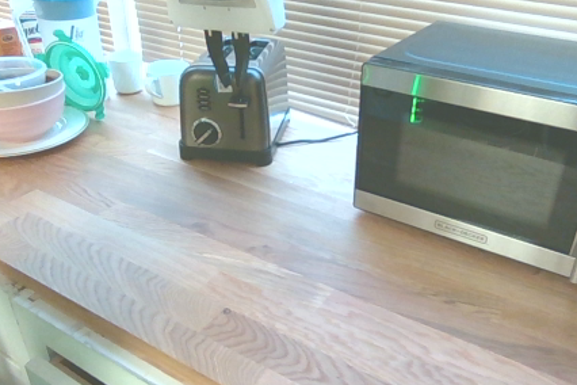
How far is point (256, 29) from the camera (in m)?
0.80
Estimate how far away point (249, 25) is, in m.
0.80
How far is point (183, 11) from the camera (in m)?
0.84
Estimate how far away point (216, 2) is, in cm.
80.7
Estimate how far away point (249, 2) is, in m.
0.78
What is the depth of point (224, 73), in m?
0.88
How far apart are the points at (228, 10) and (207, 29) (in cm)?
6.1
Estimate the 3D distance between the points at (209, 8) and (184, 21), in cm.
5.6
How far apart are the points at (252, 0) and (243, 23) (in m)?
0.04
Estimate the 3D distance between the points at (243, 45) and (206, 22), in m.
0.07
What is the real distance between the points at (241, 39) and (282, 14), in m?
0.08
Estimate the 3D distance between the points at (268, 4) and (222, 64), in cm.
15.2
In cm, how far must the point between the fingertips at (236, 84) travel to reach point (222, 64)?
4.0
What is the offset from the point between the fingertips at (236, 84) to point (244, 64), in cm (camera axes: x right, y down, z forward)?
1.8, -2.5, -4.2
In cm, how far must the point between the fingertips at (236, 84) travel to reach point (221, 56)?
5.3
